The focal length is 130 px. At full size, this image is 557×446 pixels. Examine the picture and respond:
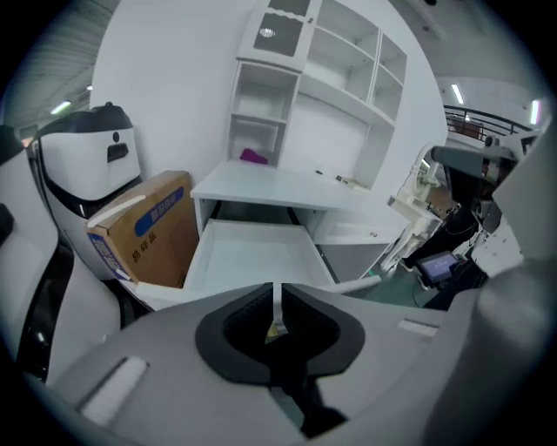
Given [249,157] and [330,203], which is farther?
[249,157]

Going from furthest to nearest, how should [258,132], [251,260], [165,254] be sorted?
[258,132], [165,254], [251,260]

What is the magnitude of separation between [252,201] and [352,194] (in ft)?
1.82

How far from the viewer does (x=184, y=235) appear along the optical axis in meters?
0.72

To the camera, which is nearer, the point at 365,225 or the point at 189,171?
the point at 365,225

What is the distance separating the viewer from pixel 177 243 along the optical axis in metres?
0.62

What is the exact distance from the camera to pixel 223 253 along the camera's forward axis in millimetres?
365

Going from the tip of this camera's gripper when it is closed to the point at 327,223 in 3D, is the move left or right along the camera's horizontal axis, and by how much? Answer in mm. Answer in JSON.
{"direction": "right", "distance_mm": 166}

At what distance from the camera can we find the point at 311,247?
399 millimetres

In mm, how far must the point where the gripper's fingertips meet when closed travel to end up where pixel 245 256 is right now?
293

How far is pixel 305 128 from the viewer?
74.6 centimetres

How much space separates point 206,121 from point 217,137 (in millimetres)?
116

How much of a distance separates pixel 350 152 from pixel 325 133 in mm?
257

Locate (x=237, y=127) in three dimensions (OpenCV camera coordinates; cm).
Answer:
(-24.2, -56.2, 67.8)

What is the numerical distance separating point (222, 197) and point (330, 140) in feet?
2.87

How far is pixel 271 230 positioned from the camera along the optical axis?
45.1 centimetres

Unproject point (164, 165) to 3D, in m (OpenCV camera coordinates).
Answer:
(-0.767, -0.371, 0.688)

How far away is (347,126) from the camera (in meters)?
0.76

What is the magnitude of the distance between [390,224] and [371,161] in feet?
1.82

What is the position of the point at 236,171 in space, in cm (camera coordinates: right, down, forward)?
(-16.7, -20.2, 50.3)

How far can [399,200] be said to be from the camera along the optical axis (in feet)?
3.78

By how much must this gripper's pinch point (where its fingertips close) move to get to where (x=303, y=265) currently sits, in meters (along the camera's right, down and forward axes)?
(0.073, 0.087, 0.286)

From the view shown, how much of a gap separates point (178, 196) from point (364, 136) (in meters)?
1.33

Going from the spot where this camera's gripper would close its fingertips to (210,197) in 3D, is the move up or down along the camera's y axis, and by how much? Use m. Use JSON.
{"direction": "up", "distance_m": 0.112}

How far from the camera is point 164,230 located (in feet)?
1.65

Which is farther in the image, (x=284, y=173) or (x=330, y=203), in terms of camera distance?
(x=284, y=173)

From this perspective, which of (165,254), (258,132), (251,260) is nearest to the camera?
(251,260)
